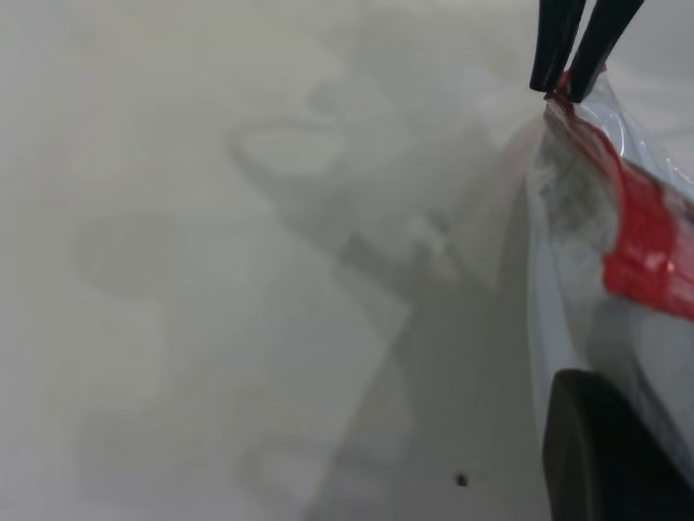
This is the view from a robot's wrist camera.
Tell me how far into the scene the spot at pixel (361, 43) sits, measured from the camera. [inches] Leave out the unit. 14.8
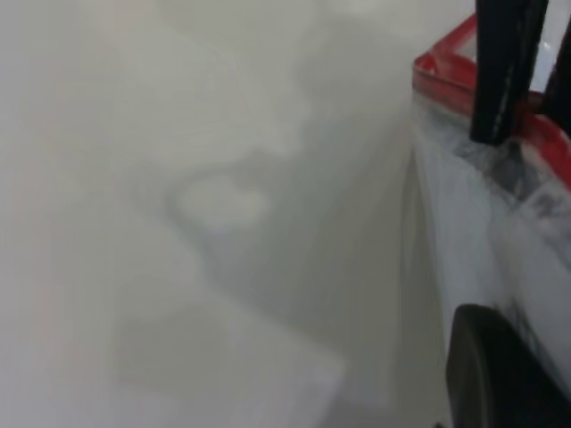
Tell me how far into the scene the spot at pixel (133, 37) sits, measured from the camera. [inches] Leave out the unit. 13.6
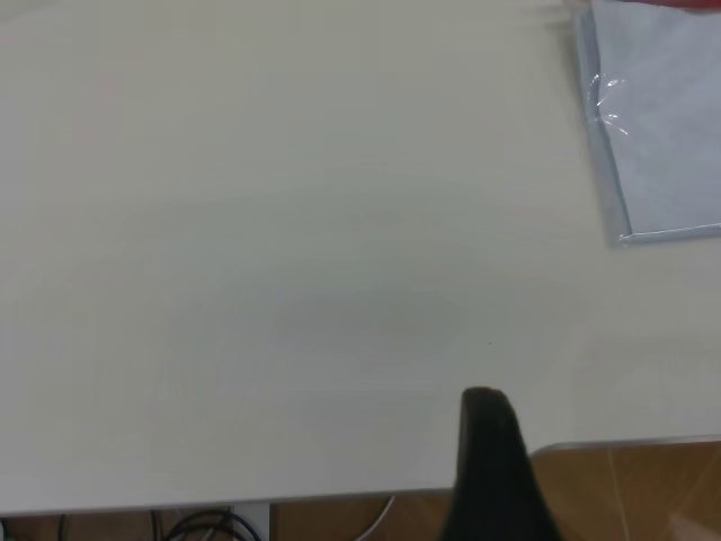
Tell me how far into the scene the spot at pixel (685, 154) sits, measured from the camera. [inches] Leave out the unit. 21.8
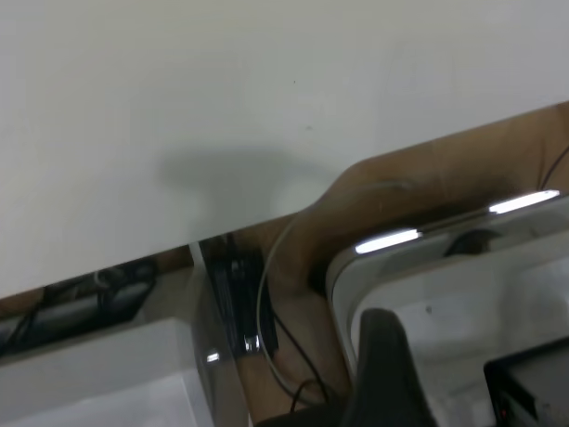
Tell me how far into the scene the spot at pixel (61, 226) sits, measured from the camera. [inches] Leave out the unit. 17.4
